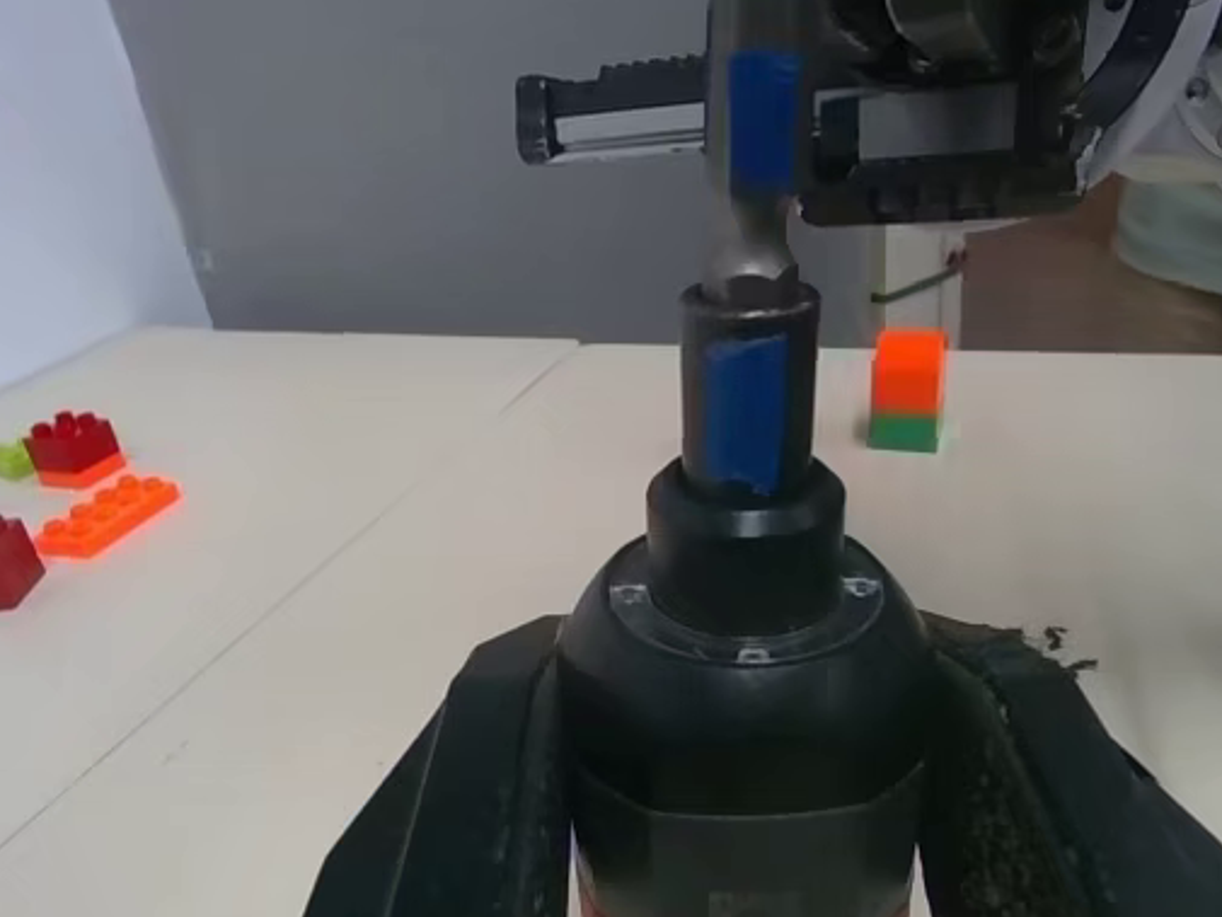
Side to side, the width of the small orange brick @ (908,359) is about 3.2 centimetres.
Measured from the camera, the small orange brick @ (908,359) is 46.2 centimetres away.
